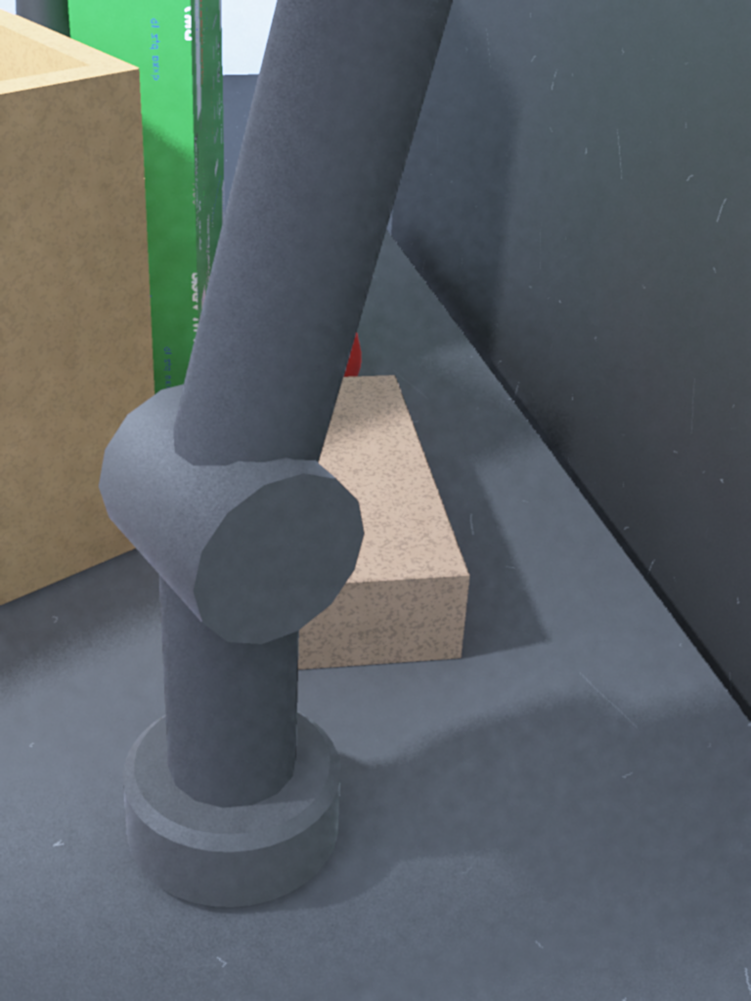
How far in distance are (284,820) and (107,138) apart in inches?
10.56

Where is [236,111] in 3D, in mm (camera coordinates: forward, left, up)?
(3352, 342, 953)

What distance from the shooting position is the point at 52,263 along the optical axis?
53.8cm

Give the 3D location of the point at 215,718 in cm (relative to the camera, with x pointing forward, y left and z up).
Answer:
(43.9, 5.1, -7.0)

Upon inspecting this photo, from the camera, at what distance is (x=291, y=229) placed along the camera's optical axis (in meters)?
0.36

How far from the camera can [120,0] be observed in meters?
0.61

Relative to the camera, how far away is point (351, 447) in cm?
64.1

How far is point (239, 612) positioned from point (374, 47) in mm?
162

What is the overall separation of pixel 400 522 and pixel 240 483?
211 mm

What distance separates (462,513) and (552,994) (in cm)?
28.1

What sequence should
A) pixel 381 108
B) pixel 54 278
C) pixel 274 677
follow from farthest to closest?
pixel 54 278, pixel 274 677, pixel 381 108

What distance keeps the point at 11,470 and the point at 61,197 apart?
0.382 ft

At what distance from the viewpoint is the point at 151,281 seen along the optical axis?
0.69 metres

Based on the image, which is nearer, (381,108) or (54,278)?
(381,108)

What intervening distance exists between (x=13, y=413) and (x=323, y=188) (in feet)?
0.80

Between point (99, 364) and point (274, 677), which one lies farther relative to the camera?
point (99, 364)

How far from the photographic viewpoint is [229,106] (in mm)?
3388

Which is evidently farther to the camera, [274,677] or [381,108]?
[274,677]

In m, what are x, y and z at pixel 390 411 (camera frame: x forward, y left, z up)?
(0.671, -0.007, 0.044)

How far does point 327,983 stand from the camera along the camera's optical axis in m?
0.45

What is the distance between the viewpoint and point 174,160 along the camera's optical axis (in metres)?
0.65

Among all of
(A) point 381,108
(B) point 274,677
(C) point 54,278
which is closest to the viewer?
(A) point 381,108

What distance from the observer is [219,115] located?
0.82 meters
